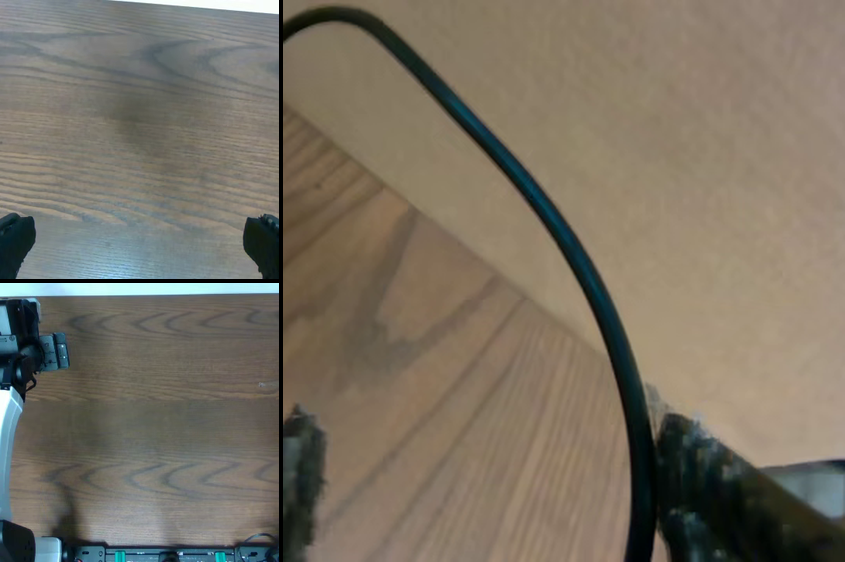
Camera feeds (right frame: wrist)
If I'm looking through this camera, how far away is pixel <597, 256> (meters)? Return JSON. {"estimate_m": 0.264}
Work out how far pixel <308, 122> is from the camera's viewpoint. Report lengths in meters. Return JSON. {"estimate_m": 0.254}
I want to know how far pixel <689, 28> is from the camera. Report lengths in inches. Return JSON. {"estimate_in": 6.9}
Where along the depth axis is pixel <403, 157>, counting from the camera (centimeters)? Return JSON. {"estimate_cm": 25.3}
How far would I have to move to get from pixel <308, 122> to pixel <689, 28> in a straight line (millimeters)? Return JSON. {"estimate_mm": 195}
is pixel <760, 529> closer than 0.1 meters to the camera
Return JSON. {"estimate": true}
